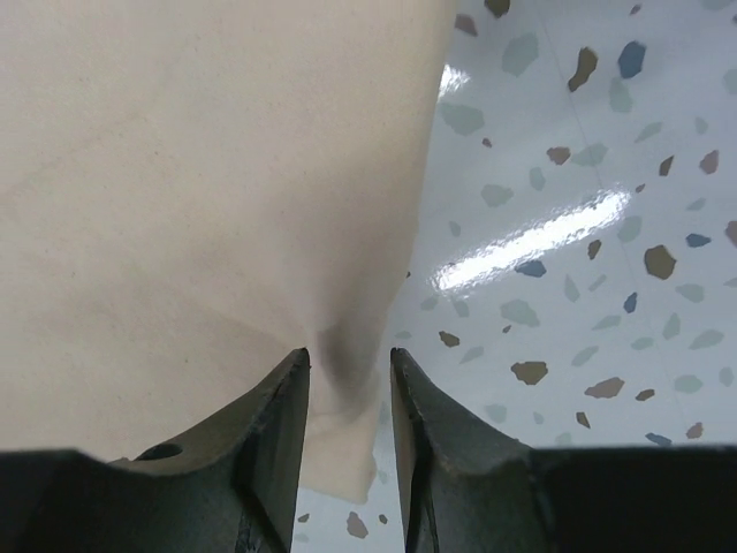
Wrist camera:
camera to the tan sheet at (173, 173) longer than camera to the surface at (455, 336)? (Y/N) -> N.
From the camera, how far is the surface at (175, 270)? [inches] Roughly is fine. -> 8 inches.
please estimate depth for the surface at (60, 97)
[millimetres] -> 188 millimetres.
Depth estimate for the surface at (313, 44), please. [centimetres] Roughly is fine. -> 19 centimetres.
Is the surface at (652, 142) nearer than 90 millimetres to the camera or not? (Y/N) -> N.
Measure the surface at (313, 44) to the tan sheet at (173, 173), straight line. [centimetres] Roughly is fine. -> 8 centimetres.
